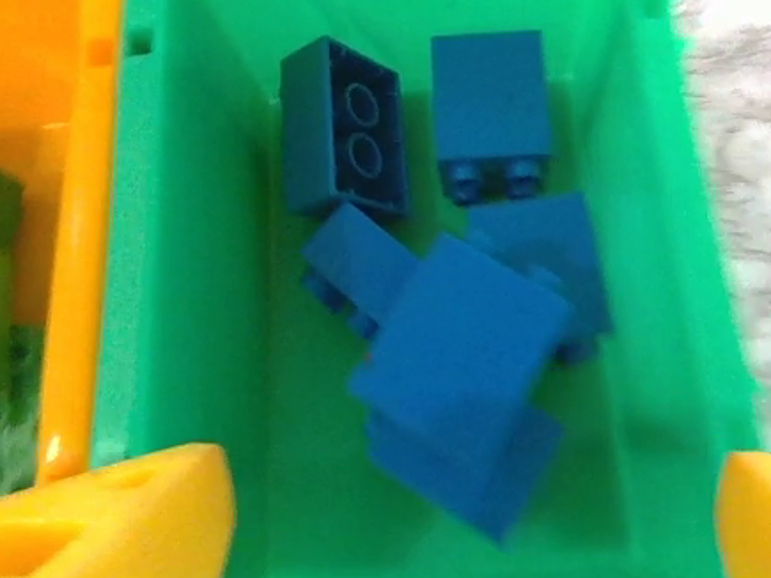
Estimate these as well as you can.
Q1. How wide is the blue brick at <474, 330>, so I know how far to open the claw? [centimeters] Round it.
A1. 4

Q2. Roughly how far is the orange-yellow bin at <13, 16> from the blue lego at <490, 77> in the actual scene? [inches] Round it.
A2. 5

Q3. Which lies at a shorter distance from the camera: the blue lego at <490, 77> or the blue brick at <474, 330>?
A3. blue brick

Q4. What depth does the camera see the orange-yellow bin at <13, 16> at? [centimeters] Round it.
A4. 18

